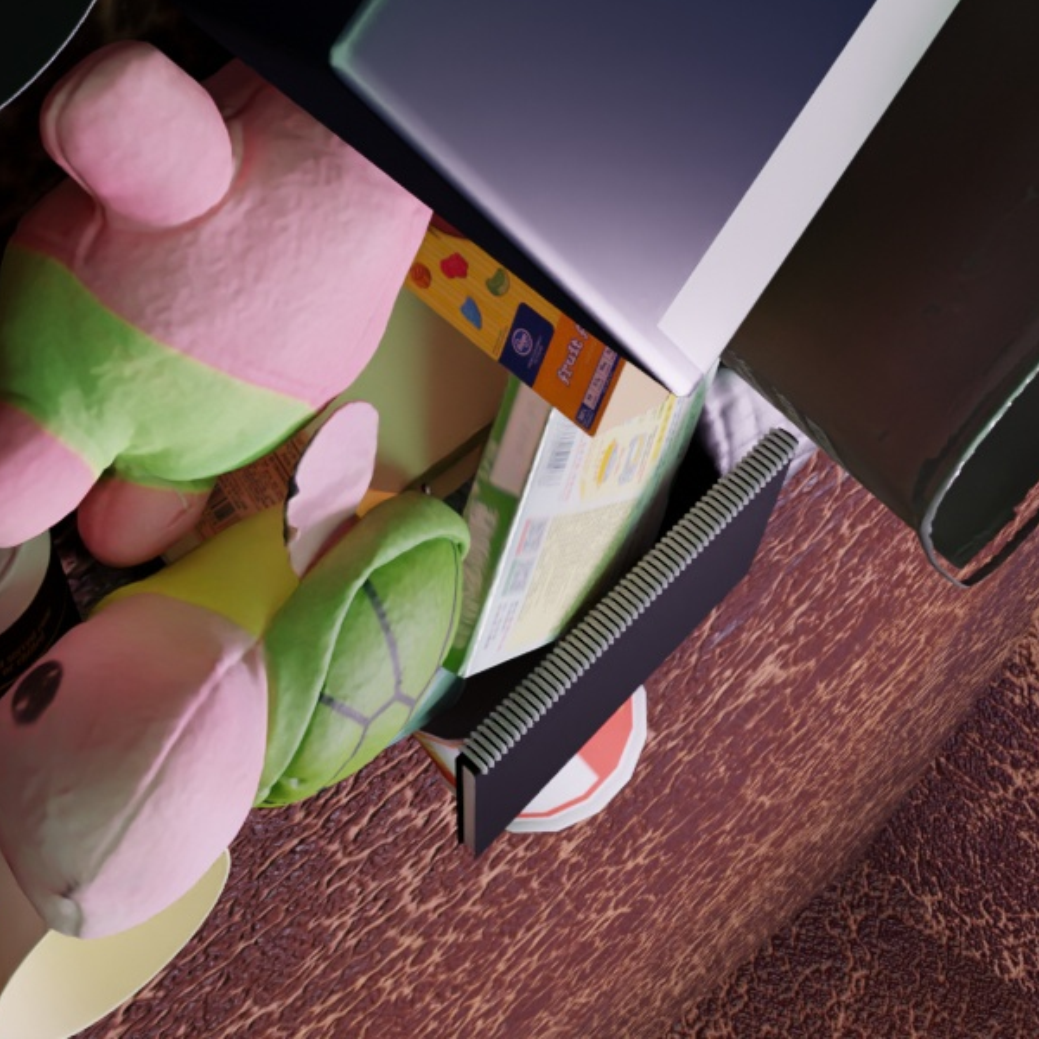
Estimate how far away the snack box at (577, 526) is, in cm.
64.7
